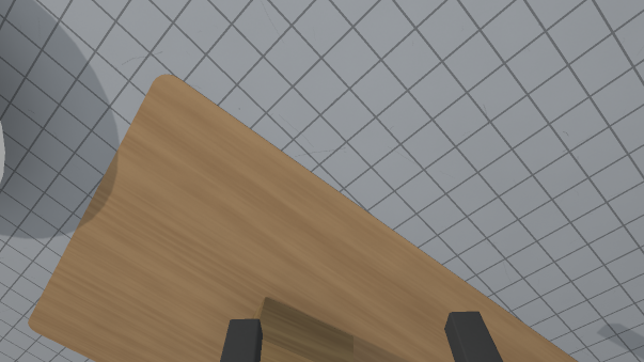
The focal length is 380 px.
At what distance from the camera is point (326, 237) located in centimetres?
22.2

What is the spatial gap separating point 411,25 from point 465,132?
58 millimetres

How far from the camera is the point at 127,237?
233mm

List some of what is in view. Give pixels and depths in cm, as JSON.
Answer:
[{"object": "block", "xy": [301, 344], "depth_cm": 23.1}]

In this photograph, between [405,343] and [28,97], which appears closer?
[28,97]

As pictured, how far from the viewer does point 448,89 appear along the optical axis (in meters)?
0.178

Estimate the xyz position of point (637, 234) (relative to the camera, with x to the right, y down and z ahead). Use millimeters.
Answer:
(170, 29, 207)

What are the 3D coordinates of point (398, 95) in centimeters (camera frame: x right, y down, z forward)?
(3.7, -4.1, 18.0)

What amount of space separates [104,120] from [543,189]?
23.3cm

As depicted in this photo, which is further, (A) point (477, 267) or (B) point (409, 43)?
(A) point (477, 267)

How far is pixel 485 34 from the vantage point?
0.543 ft

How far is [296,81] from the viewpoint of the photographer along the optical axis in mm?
181

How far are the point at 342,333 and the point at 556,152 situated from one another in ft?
0.556

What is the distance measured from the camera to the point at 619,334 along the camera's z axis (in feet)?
0.794

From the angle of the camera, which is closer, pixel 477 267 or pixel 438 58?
pixel 438 58

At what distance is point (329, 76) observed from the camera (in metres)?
0.178

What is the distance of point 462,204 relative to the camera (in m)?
0.206

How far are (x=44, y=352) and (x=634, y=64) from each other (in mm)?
424
